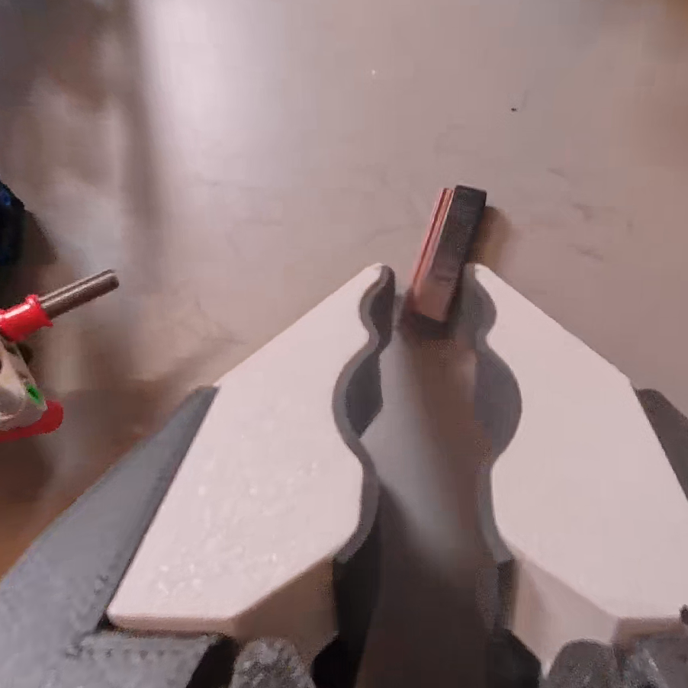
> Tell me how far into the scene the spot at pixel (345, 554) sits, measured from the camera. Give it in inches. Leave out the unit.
2.8
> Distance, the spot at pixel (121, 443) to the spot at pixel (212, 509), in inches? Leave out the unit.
3.7
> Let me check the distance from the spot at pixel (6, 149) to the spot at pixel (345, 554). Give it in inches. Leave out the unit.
6.8
